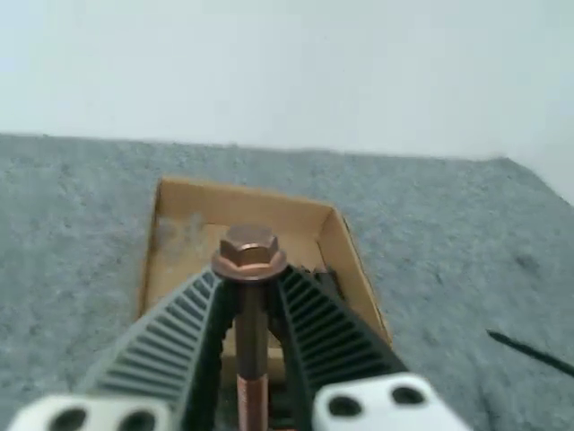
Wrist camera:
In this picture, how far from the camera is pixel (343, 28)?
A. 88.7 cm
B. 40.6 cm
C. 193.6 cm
B.
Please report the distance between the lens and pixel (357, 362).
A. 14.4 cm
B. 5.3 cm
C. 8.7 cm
C.
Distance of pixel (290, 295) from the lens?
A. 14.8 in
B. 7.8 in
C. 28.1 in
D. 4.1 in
D.
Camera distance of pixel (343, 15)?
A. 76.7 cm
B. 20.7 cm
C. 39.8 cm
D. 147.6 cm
C.
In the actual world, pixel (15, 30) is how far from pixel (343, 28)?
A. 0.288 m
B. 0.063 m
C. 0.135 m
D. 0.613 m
A.
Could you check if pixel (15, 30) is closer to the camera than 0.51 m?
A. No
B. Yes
B.
